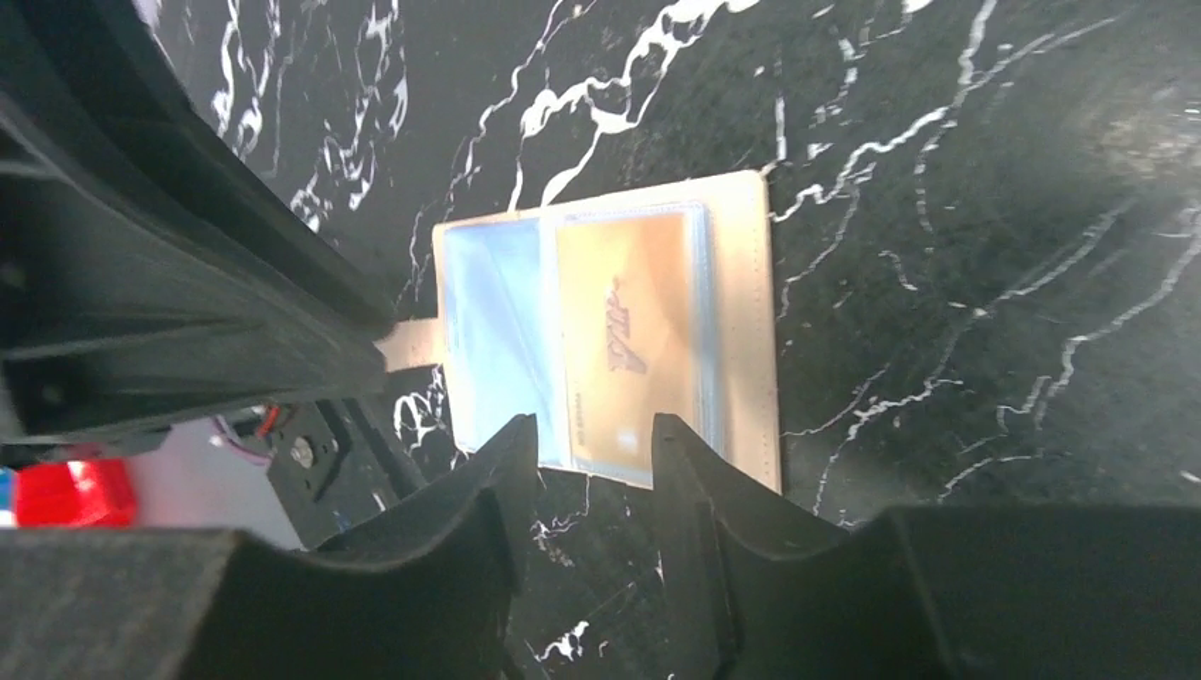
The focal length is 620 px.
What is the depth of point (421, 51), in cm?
26.8
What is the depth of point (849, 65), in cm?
16.4
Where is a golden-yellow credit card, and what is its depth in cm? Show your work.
Location: (623, 255)
Edges: (621, 218), (637, 468)
Size in pixels = sqrt((637 - 621)^2 + (468 - 218)^2) = 251 px
Actual size ≈ 8.9 cm
Distance from the camera = focal length * actual size / size in pixels = 620 * 8.9 / 251 = 22.0 cm
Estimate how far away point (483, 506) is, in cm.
9.6
